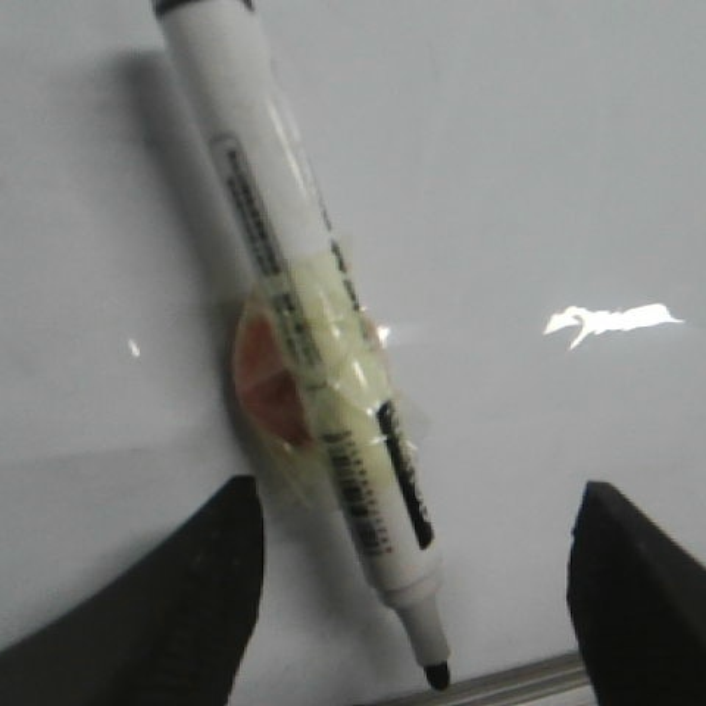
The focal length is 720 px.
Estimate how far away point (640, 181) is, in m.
0.172
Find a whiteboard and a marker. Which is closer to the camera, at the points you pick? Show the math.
Whiteboard: at (527, 161), depth ≈ 15.9 cm
Marker: at (215, 40), depth ≈ 12.0 cm
Comparison: 12.0 < 15.9
Answer: marker
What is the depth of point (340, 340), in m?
0.135
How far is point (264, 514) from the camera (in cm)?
10.3
